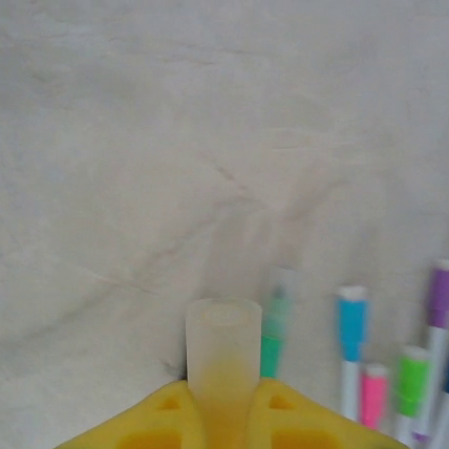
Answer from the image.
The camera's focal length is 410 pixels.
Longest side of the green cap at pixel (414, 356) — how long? 1.7 inches
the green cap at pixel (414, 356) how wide 0.6 inches
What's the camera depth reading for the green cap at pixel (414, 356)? 9.5 inches
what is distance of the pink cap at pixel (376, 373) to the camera 9.2 inches
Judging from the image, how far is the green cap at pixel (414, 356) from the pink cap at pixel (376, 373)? 1.1 inches
